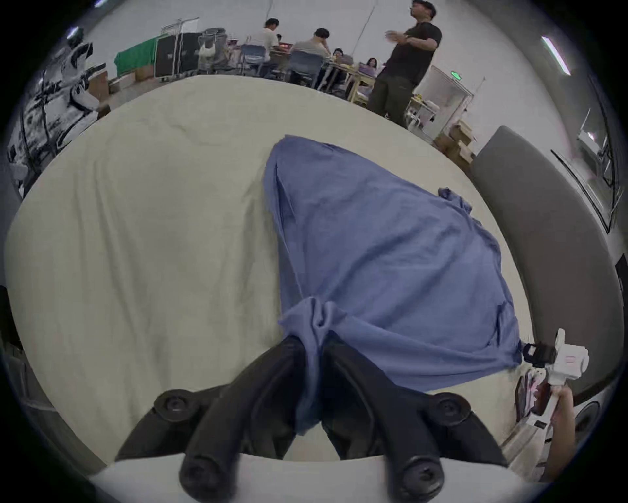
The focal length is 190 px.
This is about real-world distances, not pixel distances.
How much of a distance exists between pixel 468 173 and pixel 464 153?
24.80 inches

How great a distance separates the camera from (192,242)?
18.4 cm

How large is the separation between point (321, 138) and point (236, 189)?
28.1 centimetres

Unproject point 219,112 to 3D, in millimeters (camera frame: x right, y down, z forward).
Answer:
(-253, -373, 363)

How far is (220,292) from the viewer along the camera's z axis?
0.170 metres

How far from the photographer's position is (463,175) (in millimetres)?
878

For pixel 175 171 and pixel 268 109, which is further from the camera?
pixel 268 109

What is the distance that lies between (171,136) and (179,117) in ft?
0.418

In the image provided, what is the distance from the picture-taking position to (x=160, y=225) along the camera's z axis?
17.9 centimetres

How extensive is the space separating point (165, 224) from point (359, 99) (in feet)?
9.027

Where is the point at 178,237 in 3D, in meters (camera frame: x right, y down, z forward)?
(-0.159, -0.017, 0.181)

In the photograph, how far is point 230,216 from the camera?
0.216m

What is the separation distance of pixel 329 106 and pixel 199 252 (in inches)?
31.01

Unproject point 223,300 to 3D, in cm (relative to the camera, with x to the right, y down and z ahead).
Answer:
(-9.0, 4.8, 16.7)

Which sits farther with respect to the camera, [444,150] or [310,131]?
[444,150]

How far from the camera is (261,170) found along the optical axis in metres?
0.269

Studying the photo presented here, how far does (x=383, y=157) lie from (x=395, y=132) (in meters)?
0.467

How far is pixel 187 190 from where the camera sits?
0.215m

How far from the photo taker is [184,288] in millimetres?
159

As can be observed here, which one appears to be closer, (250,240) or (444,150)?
(250,240)

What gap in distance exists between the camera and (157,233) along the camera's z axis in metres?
0.173

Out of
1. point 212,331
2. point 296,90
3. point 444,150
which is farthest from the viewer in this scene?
point 444,150

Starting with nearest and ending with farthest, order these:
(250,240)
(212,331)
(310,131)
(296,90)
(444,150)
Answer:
1. (212,331)
2. (250,240)
3. (310,131)
4. (296,90)
5. (444,150)
